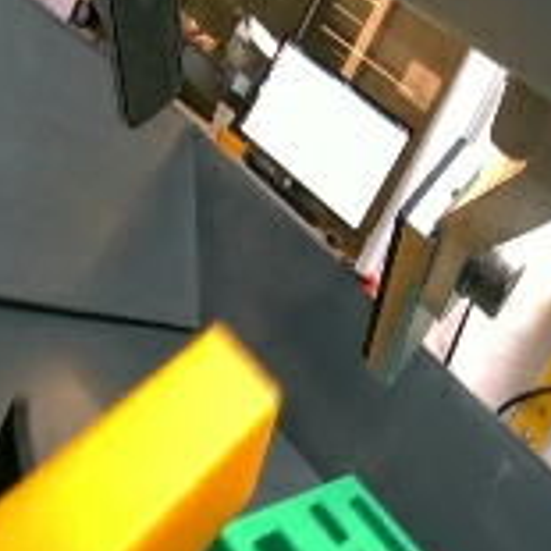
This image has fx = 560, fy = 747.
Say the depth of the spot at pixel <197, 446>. 161 mm
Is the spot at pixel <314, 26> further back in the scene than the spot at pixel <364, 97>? Yes
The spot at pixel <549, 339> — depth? 619 mm
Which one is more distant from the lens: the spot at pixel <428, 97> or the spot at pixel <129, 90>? The spot at pixel <428, 97>
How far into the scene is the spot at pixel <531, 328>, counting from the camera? 629 mm
